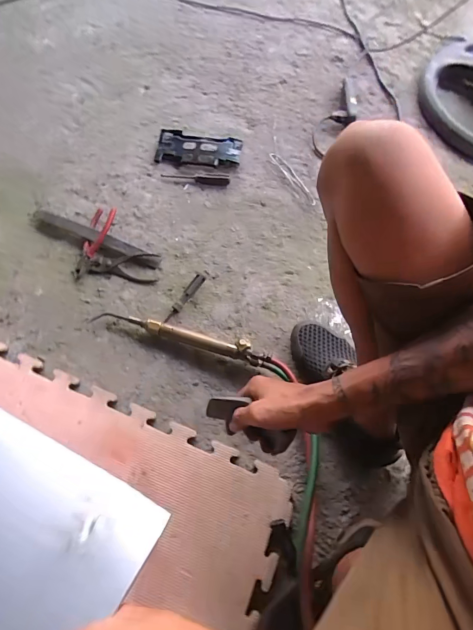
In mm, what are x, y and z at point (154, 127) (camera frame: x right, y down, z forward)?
(-212, -483, 922)

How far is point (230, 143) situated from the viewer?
34.63 inches

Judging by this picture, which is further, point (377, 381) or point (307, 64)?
point (307, 64)

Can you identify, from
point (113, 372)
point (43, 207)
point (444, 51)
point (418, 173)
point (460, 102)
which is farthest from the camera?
point (444, 51)

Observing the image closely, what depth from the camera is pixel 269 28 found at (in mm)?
1123

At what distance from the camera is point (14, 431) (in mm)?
324

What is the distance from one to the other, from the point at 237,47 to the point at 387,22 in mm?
539

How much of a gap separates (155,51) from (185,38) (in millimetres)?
101

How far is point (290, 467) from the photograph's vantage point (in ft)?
2.028

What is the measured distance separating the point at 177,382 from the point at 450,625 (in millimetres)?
497

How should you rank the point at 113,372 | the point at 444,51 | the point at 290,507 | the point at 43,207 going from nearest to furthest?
the point at 290,507 → the point at 113,372 → the point at 43,207 → the point at 444,51

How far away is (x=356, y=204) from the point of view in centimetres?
38.8

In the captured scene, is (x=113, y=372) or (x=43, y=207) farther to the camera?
(x=43, y=207)

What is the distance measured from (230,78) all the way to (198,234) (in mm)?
528

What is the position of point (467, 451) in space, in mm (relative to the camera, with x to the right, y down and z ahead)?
(199, 118, 308)

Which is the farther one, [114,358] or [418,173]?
[114,358]

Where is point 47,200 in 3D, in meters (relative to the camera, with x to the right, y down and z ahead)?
(-0.446, -0.270, 0.843)

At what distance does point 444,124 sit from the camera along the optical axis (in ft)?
3.101

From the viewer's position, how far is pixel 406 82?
1.040 metres

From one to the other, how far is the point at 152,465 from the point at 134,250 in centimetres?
43.7

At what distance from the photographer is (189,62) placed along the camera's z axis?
104.4 cm

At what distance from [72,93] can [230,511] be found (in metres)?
1.128

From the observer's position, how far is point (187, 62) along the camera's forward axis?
1042mm
